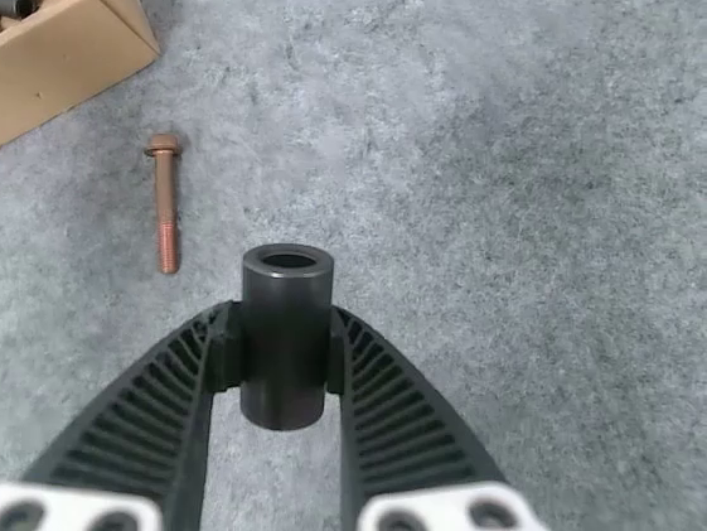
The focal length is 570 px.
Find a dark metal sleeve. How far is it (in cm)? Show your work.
Pixel: (285, 310)
Endpoints: (279, 429), (289, 244)
Size in pixels = √((289 − 279)² + (429 − 244)²) = 185 px
Real size ≈ 4.2 cm
Distance = focal length × real size ÷ size in pixels = 570 × 4.2 ÷ 185 = 12.9 cm
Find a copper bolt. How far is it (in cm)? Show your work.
Pixel: (165, 146)
Endpoints: (163, 134), (163, 273)
Size in pixels = 273 − 134 = 139 px
Real size ≈ 7.4 cm
Distance = focal length × real size ÷ size in pixels = 570 × 7.4 ÷ 139 = 30.3 cm
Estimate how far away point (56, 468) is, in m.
0.08
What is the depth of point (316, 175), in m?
0.30
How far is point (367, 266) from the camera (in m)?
0.28
